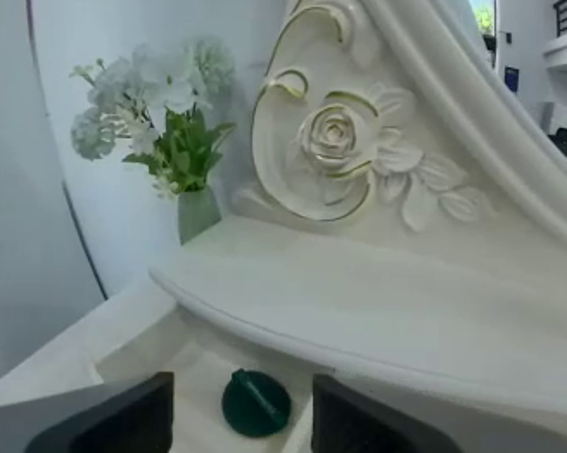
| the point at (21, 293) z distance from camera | 48 centimetres |
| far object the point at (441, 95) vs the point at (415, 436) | the point at (441, 95) |
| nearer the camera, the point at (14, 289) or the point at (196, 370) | the point at (196, 370) |
